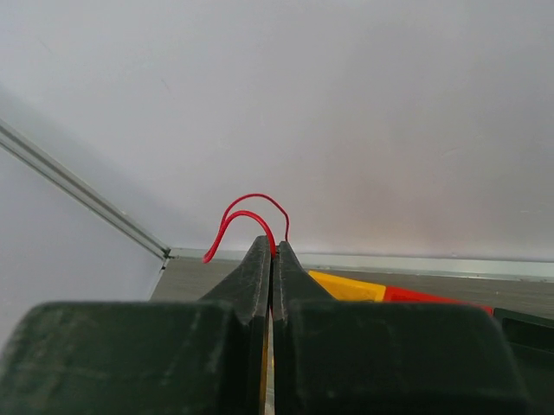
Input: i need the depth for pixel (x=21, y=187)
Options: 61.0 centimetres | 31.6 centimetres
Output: 61.0 centimetres
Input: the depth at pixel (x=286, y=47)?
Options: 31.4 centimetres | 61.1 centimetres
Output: 31.4 centimetres
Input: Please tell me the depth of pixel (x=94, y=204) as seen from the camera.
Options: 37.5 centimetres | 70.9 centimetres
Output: 70.9 centimetres
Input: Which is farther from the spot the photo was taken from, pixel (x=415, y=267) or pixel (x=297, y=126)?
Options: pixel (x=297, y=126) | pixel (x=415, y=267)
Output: pixel (x=415, y=267)
